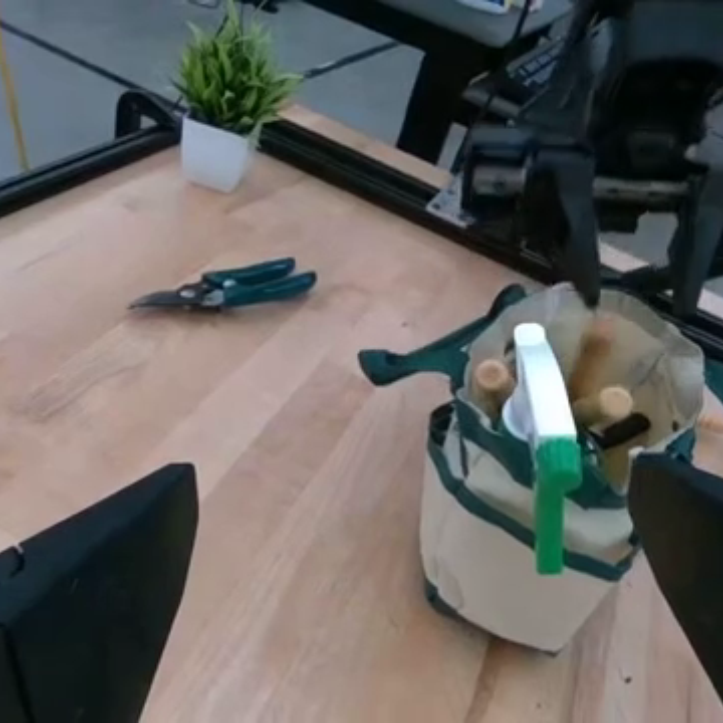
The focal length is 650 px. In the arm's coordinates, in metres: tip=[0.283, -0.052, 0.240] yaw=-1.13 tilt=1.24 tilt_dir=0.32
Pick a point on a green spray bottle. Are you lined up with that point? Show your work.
Green spray bottle: at (545, 430)
Spot straight below the gripper: below the picture
Offset right in the picture ≈ 0.086 m
Offset up in the picture ≈ 0.095 m
Picture right, in the arm's axes = (cos(yaw), sin(yaw)) = (cos(-1.13), sin(-1.13)) = (0.427, -0.904)
Picture up, in the arm's axes = (-sin(yaw), cos(yaw)) = (0.904, 0.427)
Move = offset right × picture right + offset up × picture up = 0.086 × (0.427, -0.904) + 0.095 × (0.904, 0.427) = (0.123, -0.037) m
New position = tip + move = (0.283, -0.052) + (0.123, -0.037) = (0.406, -0.089) m
Distance to move = √(0.123² + (-0.037)²) = 0.128 m
Lined up (within 0.02 m)? 0.128 ≥ 0.02, so no
